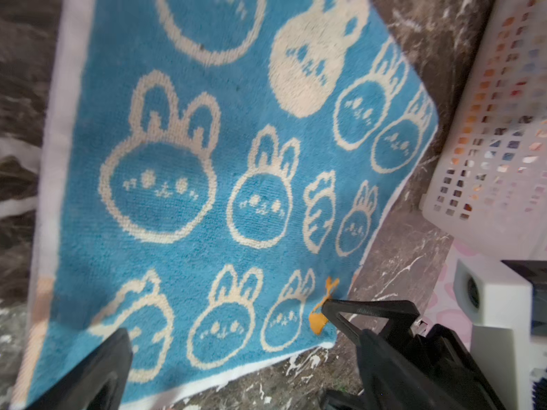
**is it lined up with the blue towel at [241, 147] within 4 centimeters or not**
no

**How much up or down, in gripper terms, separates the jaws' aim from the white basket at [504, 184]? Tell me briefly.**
Estimate: 0.4 centimeters up.

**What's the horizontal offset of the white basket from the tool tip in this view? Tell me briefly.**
Something like 26.0 centimeters right.

